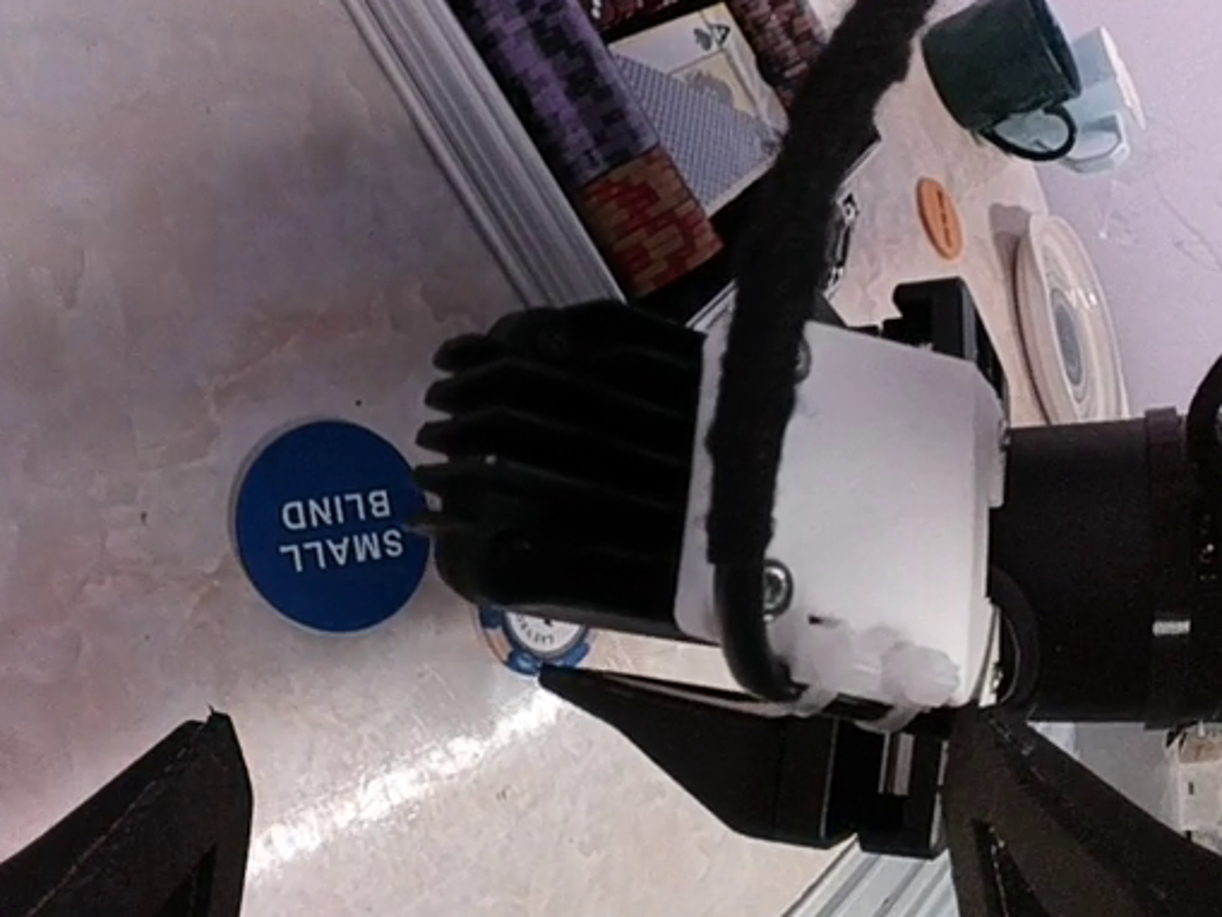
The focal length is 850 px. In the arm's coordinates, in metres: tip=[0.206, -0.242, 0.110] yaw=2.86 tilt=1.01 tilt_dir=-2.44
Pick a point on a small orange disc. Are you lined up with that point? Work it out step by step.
Small orange disc: pixel (939, 212)
Going straight down, the gripper lands at: (281, 702)
Error right in the image ≈ 0.357 m
Error up in the image ≈ 0.235 m
Image right, in the arm's axes = (cos(yaw), sin(yaw)) = (cos(2.86), sin(2.86)) = (-0.961, 0.278)
Image up, in the arm's axes = (-sin(yaw), cos(yaw)) = (-0.278, -0.961)
Move = error right × image right + error up × image up = 0.357 × (-0.961, 0.278) + 0.235 × (-0.278, -0.961) = (-0.408, -0.127) m
Goal = tip + move = (0.206, -0.242) + (-0.408, -0.127) = (-0.202, -0.369) m
Length of the move = √((-0.408)² + (-0.127)²) = 0.427 m
Lined up (within 0.02 m)? 0.427 ≥ 0.02, so no
